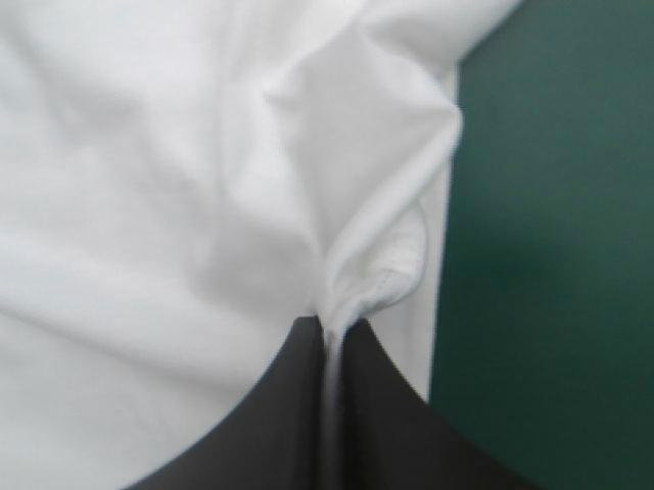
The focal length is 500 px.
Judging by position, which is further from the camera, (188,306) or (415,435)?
(188,306)

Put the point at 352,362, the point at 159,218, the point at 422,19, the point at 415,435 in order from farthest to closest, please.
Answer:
the point at 159,218, the point at 422,19, the point at 352,362, the point at 415,435

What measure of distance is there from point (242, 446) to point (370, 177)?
101 millimetres

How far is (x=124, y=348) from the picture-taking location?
18.6 cm

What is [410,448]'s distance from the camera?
0.07m

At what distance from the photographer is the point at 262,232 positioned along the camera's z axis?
0.536 ft

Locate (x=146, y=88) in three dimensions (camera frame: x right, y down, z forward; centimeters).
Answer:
(-5.8, -4.3, 16.6)

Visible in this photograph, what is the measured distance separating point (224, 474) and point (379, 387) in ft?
0.11

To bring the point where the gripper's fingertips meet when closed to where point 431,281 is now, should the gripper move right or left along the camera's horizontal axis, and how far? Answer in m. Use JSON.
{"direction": "right", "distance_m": 0.033}

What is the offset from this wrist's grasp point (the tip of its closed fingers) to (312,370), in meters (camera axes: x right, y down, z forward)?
(-0.004, -0.005, -0.030)

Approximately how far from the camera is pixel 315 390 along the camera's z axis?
0.09 m

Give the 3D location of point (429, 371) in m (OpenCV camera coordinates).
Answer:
(0.035, 0.050, 0.169)

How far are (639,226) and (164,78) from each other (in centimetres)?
15.2

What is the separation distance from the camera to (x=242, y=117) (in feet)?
0.53

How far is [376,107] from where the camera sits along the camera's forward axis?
15.3 cm

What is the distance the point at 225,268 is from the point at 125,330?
4.6 cm

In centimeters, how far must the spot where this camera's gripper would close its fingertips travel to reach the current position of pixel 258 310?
5.8

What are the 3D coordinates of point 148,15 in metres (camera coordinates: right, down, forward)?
(-0.057, -0.066, 0.163)

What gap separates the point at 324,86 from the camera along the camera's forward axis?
157 millimetres

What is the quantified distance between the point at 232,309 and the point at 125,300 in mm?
40

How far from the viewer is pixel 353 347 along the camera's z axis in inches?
3.97

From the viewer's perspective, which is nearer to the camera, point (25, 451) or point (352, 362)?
point (352, 362)

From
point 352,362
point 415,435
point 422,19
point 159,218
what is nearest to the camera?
point 415,435

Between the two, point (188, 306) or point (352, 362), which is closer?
point (352, 362)

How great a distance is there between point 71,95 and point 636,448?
0.22m

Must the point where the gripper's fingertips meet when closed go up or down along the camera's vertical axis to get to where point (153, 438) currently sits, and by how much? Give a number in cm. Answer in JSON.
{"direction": "down", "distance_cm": 5.0}

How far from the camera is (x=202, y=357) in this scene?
181 millimetres
